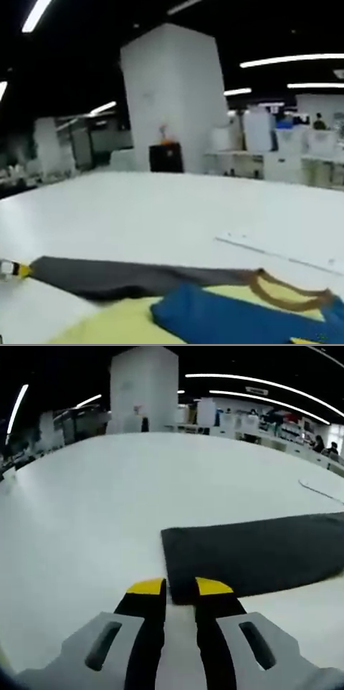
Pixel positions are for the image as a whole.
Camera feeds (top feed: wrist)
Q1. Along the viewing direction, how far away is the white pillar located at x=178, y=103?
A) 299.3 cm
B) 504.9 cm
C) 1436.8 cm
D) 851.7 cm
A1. A

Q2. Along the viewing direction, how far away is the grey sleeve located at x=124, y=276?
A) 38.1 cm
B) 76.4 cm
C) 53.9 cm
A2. A

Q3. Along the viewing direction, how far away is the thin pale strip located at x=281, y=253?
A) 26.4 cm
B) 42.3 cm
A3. B

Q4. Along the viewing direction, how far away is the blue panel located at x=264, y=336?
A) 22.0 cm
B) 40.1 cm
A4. A

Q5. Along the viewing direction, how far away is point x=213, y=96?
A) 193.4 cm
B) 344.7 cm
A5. B

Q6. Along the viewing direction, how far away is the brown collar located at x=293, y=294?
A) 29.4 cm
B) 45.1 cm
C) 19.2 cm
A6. A

